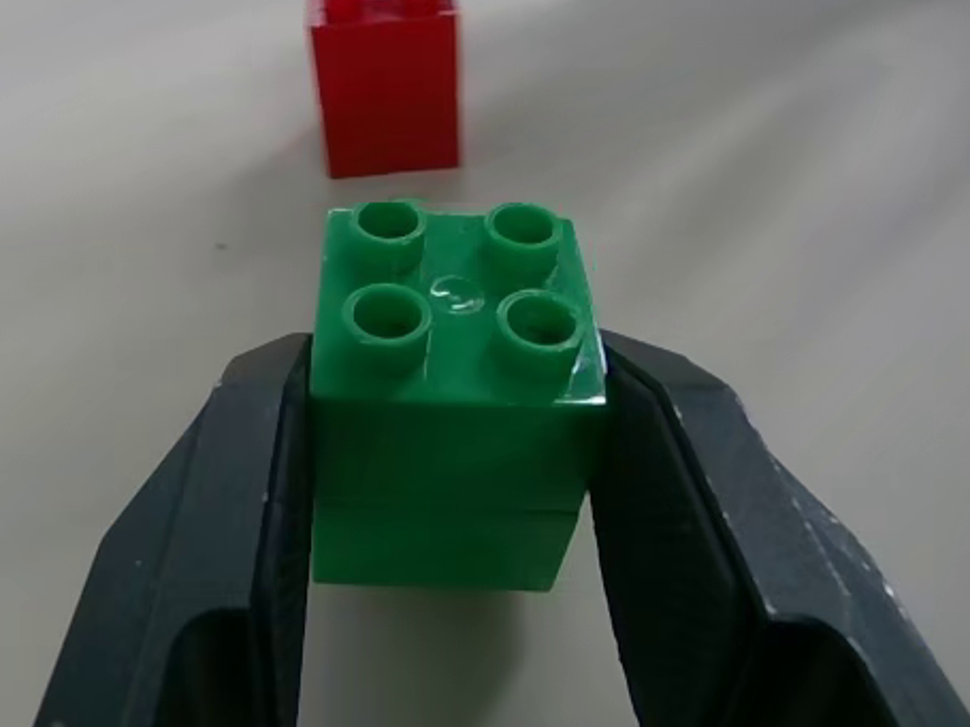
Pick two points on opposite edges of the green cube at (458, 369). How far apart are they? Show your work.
True size: about 3.7 cm
Endpoints: (458, 216), (458, 521)
Apparent size = 521 - 216 = 305 px
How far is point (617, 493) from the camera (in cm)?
8.7
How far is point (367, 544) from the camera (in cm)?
10.4
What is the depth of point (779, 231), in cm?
16.7
